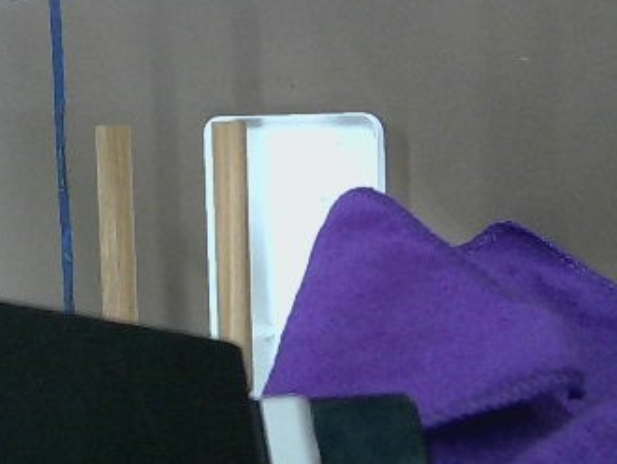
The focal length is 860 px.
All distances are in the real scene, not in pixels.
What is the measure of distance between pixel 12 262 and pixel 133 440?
0.525 m

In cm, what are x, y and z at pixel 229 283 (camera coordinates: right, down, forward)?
(-3.5, 2.3, 38.4)

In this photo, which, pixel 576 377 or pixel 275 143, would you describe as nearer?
pixel 576 377

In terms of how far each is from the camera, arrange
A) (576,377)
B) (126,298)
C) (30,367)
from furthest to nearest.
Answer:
(126,298)
(576,377)
(30,367)

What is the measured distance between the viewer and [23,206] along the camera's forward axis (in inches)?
23.13

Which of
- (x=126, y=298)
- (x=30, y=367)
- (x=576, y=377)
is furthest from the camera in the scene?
(x=126, y=298)

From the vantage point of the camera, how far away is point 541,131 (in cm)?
41.2

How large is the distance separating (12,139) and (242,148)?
276 mm

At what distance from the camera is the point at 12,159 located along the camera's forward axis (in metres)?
0.586

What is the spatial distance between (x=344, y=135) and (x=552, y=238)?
0.374ft

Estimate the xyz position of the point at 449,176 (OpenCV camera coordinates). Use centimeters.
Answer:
(6.9, -2.7, 43.7)

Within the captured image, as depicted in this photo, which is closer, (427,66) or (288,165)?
(427,66)

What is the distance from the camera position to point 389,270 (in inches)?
10.63

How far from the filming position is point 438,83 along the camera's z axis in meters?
0.432

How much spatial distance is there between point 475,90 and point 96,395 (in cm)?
34.4

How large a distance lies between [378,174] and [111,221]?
145 mm

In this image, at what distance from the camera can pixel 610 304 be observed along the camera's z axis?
0.392m

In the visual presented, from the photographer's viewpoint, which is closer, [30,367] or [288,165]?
[30,367]

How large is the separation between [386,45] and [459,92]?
45 millimetres

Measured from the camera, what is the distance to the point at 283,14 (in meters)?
0.467

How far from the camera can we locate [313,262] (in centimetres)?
28.4

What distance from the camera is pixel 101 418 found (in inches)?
4.28

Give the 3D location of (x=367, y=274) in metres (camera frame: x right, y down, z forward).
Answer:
(0.018, 0.013, 0.269)
